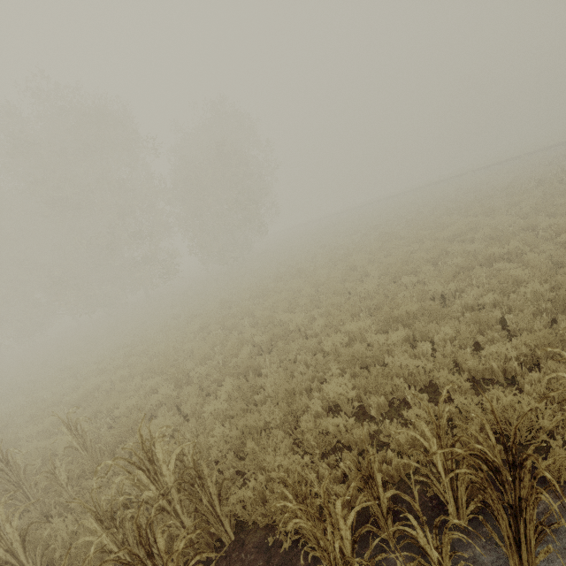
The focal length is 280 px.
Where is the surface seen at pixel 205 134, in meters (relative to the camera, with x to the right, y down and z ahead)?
(-8.06, -15.43, 29.47)

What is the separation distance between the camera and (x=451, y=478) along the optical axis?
2.97 m

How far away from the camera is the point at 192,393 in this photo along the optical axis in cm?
713

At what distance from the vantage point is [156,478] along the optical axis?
364 centimetres

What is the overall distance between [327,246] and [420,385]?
56.0 ft

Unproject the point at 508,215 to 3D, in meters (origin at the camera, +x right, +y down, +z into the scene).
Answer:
(10.62, -3.18, 13.30)

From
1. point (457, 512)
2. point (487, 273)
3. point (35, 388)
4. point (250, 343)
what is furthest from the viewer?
point (35, 388)

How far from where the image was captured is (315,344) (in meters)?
7.54

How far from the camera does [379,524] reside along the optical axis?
10.7ft

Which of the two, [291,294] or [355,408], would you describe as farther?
[291,294]

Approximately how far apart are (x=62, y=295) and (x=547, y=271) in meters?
26.5

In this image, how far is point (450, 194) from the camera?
945 inches

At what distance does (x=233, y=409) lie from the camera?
5.99 metres

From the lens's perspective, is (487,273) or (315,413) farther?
(487,273)

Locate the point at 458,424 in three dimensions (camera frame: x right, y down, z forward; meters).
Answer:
(1.75, 1.40, 2.82)

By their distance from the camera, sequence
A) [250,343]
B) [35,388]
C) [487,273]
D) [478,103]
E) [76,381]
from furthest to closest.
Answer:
[478,103] → [35,388] → [76,381] → [250,343] → [487,273]

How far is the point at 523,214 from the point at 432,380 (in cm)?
1099

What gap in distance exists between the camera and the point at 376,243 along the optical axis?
14.9 meters

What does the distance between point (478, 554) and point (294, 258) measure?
19319mm

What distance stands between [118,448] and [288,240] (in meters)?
28.4

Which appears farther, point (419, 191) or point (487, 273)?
point (419, 191)
